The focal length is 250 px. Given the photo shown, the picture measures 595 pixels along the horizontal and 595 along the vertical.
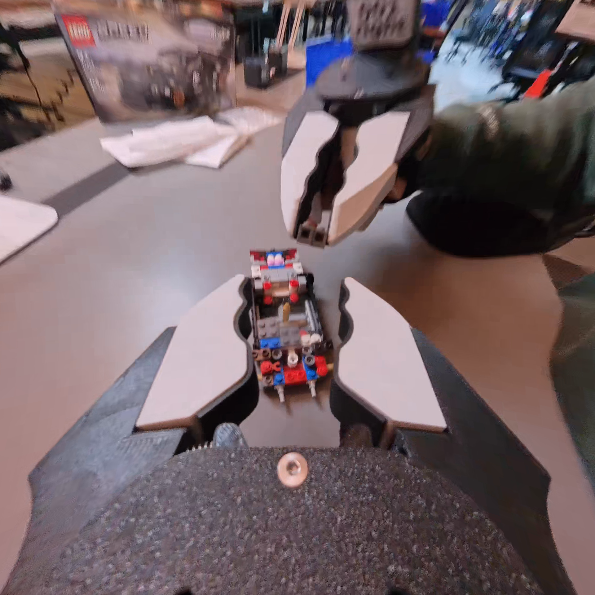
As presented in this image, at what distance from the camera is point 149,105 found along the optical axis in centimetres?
47.1

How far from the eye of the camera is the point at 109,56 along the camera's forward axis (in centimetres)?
39.6

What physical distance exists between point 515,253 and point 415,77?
0.269 meters

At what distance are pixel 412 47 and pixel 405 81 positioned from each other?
0.038 m

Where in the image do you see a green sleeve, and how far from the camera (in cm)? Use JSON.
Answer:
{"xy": [499, 154], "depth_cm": 24.2}

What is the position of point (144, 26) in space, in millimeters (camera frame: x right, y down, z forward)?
(-241, -426, 393)

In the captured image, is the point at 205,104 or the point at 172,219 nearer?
the point at 172,219

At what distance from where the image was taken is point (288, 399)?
186 mm

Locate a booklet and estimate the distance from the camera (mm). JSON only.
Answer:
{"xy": [180, 141], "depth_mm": 394}

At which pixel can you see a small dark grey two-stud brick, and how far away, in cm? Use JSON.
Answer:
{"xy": [308, 236], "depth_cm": 14.1}

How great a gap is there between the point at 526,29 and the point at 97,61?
4.447 metres

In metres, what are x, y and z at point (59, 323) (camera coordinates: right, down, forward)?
(-0.199, 0.022, 0.208)

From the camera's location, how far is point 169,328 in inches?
3.52

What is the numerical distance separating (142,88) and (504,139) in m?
0.565

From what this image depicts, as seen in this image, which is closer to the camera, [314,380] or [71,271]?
[314,380]

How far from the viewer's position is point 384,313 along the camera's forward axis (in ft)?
0.323

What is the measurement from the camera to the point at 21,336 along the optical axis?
7.83 inches

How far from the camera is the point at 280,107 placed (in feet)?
1.974

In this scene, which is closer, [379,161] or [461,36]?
[379,161]

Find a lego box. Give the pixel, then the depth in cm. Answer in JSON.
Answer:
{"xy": [145, 61], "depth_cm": 42.2}

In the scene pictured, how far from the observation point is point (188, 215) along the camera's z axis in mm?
314
